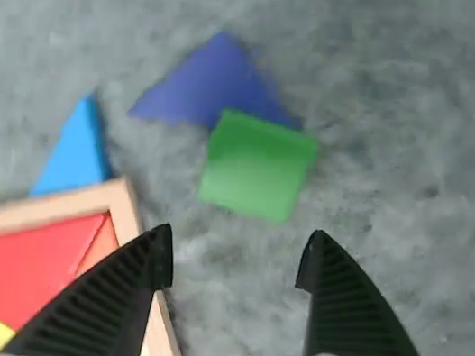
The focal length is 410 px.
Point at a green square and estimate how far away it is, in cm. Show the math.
Pixel: (260, 159)
Endpoints: (208, 152), (302, 183)
Apparent size = sqrt((302 - 208)^2 + (183 - 152)^2) = 99 px
Real size: about 3.6 cm
Depth = focal length * real size / apparent size = 410 * 3.6 / 99 = 14.9 cm
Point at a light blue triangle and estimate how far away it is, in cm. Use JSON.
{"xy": [77, 164], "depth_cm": 16.6}
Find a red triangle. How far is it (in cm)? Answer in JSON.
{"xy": [12, 272], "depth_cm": 17.6}
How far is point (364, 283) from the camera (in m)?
0.100
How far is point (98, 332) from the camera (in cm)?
8.5
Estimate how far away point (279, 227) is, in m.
0.164
